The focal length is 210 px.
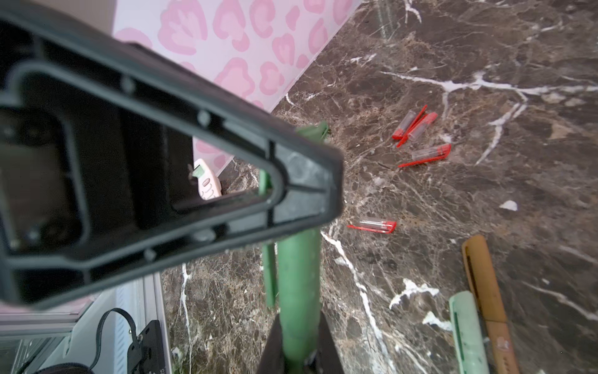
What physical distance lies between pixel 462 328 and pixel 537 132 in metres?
0.174

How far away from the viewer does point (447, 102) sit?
9.56 inches

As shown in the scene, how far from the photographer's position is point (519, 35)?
0.755 ft

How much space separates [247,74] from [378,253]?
411 millimetres

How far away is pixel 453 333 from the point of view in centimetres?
16.2

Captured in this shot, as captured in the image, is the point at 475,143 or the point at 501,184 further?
the point at 475,143

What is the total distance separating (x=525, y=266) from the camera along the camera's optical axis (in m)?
0.160

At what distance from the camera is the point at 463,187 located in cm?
20.1

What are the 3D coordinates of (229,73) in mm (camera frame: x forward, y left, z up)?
(425, 136, 216)

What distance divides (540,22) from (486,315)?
0.289 m

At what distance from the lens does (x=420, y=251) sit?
0.653 feet

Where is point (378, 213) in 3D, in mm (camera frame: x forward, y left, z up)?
(234, -91, -27)

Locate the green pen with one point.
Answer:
(299,269)

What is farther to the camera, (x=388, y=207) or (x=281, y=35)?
(x=281, y=35)

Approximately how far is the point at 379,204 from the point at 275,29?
0.396m

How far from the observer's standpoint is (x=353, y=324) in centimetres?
20.3

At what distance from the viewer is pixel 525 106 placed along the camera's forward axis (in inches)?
7.91

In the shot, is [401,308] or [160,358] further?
[160,358]
